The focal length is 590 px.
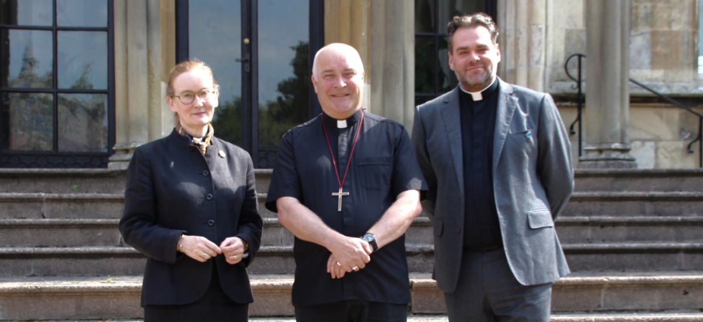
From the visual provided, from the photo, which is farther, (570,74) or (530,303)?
(570,74)

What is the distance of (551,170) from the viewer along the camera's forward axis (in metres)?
2.47

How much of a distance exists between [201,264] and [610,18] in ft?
17.5

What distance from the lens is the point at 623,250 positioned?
180 inches

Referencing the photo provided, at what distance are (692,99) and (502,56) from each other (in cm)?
243

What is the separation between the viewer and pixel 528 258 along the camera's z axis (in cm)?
238

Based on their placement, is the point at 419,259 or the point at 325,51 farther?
the point at 419,259

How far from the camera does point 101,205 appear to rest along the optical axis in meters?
4.97

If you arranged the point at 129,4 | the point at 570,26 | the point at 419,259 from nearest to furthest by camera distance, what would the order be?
1. the point at 419,259
2. the point at 129,4
3. the point at 570,26

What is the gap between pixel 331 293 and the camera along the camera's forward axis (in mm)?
2318

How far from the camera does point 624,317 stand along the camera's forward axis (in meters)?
3.84

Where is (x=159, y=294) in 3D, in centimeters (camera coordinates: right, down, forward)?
(-75, 52, 230)

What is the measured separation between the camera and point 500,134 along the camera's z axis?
8.03ft

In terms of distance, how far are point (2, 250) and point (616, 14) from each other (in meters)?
5.97

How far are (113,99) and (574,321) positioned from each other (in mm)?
5040

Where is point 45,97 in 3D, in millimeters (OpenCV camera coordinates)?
(-3259, -678, 6316)

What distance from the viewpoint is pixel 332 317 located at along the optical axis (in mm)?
2359

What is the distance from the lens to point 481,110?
2.60m

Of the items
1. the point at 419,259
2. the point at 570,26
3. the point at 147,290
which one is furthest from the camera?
the point at 570,26

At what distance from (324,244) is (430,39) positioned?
5093mm

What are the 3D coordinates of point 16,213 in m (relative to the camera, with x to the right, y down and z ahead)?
(-2.76, 0.44, 4.89)

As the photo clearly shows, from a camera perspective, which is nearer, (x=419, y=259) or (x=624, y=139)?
(x=419, y=259)

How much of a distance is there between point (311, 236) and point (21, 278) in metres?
3.03
